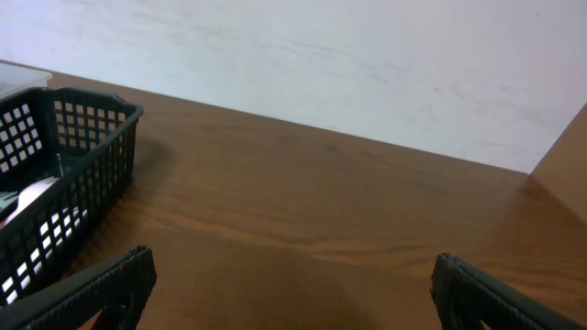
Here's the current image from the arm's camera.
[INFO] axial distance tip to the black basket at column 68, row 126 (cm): 27.0
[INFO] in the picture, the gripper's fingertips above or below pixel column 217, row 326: above
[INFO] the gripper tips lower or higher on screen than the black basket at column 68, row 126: lower
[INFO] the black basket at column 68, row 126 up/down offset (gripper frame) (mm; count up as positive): -36
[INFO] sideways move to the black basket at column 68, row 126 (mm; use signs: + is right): -271
